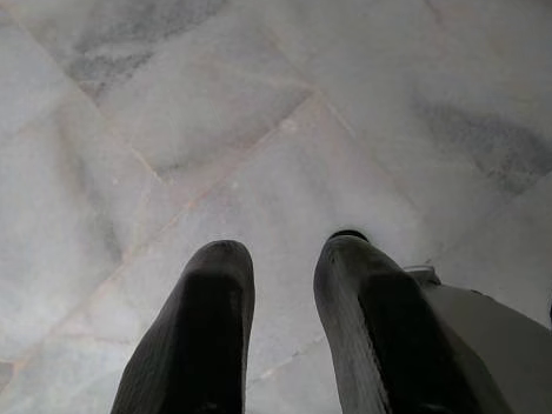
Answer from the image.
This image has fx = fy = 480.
Q1. What is the direct line distance between pixel (473, 153) and pixel (121, 245) (inches)? Just the number.
A1. 19.8

Q2. Is the gap between the camera and pixel (201, 75) smaller than 50 inches?
A2. yes

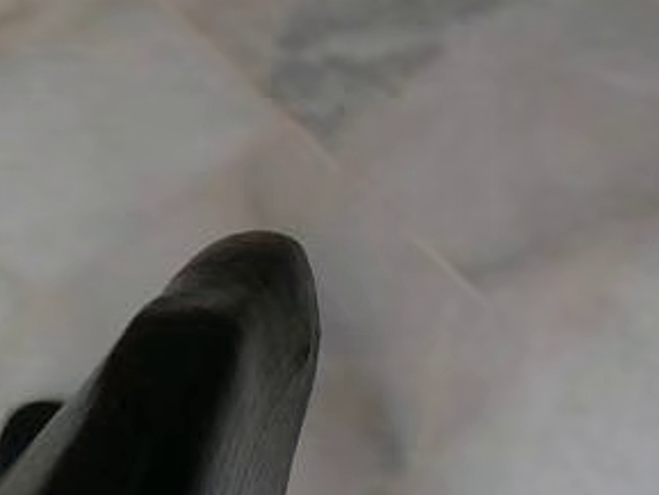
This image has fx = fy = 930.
Q3. What is the direct line distance between pixel (491, 78) and pixel (418, 144) (inches)? Just the number.
A3. 2.9

Q4. Is the gap between the camera and pixel (514, 313) smaller than 50 inches?
A4. yes

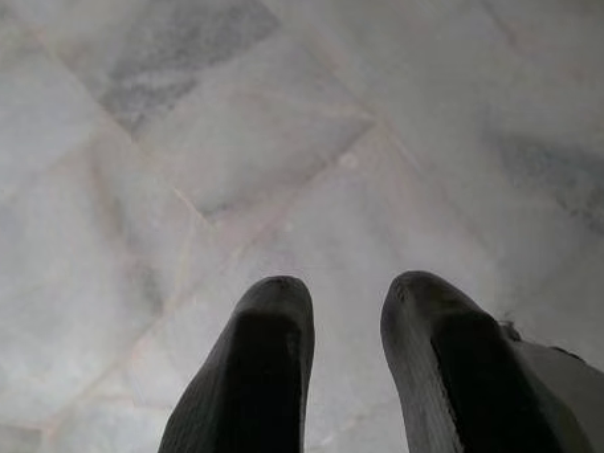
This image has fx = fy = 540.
Q5. What is the direct line distance between pixel (180, 94) and pixel (602, 354) (inches)? Just the number.
A5. 24.0

Q6. Is the gap between the camera and pixel (180, 94) smaller than 20 inches?
A6. no

